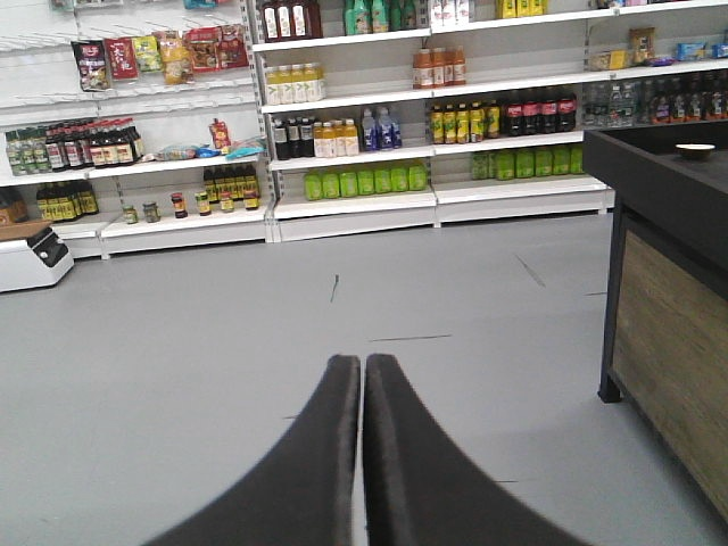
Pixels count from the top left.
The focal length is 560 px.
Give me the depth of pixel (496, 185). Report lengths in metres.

3.193 m

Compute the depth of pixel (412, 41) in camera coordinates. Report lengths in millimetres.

3112 mm

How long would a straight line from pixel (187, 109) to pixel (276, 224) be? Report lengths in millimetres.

877 mm

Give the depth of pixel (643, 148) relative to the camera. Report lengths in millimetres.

1391 mm

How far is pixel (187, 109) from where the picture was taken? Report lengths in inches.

128.1 in

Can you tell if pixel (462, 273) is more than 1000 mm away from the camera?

yes

